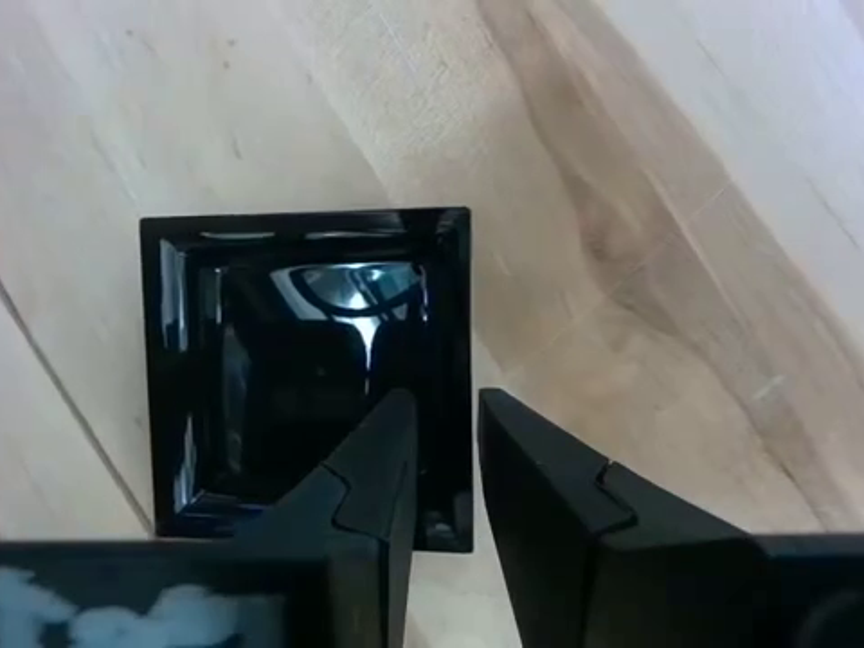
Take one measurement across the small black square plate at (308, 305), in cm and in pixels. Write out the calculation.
Physical size ≈ 6.3 cm
Edge pixels: (148, 383), (468, 380)
Apparent size = √((468 − 148)² + (383 − 380)²) = 320 px
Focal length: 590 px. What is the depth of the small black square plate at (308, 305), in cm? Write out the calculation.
Distance = focal length × physical size / apparent size = 590 × 6.3 / 320 = 11.6 cm
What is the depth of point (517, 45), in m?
0.114
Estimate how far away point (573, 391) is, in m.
0.117
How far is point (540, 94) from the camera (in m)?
0.114
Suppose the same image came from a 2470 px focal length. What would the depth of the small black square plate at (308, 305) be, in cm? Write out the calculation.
Distance = focal length × physical size / apparent size = 2470 × 6.3 / 320 = 48.6 cm
